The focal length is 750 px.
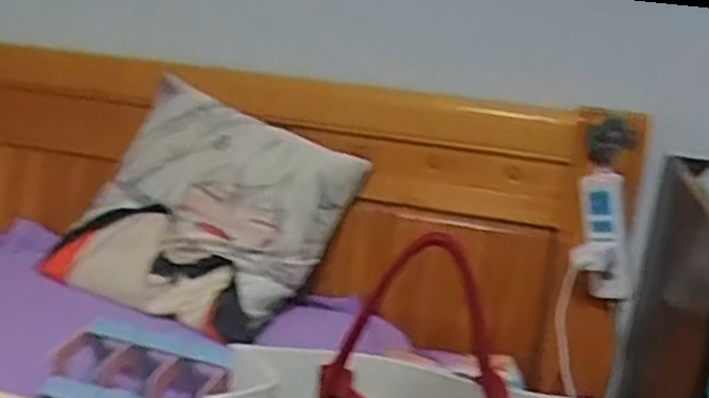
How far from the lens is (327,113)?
1187 mm

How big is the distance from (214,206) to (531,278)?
1.623ft

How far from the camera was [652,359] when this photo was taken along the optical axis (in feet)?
3.555

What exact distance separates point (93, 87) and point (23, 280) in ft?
1.153

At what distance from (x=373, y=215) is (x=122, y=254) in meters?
0.376

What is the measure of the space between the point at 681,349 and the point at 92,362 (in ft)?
2.610

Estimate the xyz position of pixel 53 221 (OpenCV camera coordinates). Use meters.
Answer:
(-0.534, 0.041, 1.328)

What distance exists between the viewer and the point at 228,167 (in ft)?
3.777

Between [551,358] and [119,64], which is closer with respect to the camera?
[551,358]

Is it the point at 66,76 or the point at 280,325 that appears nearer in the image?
the point at 280,325

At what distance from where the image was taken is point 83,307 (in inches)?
50.03

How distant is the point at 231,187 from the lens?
115.1cm

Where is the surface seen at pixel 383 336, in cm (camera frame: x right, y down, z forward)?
(4.6, 21.8, 118.2)

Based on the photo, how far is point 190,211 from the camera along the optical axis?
115.0cm

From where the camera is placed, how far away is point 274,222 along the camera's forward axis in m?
1.105

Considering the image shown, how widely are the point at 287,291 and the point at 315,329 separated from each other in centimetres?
7.3

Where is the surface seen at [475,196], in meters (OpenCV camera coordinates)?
(0.176, -0.004, 1.088)

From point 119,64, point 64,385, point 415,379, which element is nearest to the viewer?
point 415,379

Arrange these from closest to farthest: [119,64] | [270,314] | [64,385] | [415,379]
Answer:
[415,379] → [64,385] → [270,314] → [119,64]

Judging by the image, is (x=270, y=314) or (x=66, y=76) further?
(x=66, y=76)

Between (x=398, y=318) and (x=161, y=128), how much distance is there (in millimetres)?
481

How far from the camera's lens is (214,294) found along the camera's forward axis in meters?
1.065

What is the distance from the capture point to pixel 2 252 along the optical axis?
4.220 ft
